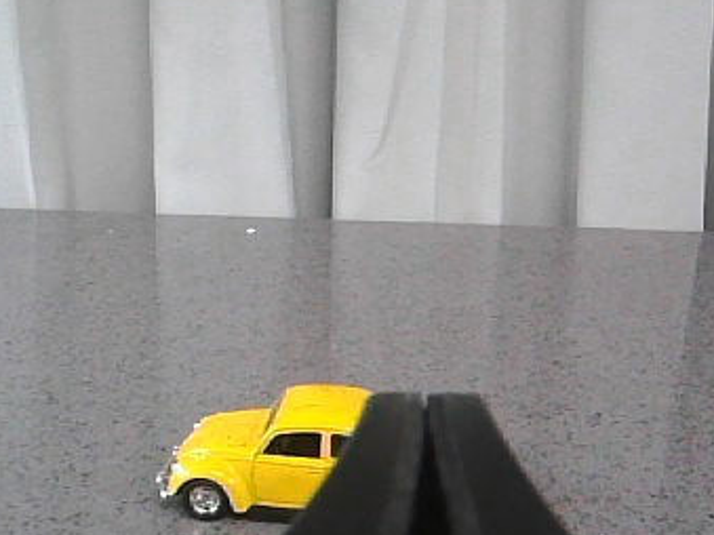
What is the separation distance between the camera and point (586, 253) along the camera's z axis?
709 millimetres

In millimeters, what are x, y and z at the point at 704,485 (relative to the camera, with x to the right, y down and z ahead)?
(141, 88, 418)

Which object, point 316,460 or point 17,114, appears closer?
point 316,460

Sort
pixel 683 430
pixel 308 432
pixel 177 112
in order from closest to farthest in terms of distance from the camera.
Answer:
pixel 308 432, pixel 683 430, pixel 177 112

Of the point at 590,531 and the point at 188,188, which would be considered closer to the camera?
the point at 590,531

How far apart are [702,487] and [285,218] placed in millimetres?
442

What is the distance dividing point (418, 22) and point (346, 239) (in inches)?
6.33

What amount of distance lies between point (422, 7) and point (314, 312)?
250 mm

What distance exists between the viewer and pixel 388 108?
745 mm

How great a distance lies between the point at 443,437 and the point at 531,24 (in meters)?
0.67

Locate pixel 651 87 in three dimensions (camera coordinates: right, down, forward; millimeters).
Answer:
(213, -130, 732)

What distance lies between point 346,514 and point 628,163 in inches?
27.66

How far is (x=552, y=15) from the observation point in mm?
733

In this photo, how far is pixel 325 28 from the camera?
753 millimetres

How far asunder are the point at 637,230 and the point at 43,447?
477 mm

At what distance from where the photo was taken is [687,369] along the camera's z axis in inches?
20.79

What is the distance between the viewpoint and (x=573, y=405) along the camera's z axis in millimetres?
486

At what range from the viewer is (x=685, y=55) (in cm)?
72.3

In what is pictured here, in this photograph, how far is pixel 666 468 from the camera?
1.412ft

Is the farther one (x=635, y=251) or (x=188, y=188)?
(x=188, y=188)

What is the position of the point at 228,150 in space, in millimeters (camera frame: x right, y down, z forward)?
(-95, -87, 771)

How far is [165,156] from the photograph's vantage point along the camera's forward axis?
77.4 cm

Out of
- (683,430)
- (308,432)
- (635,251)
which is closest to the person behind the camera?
(308,432)
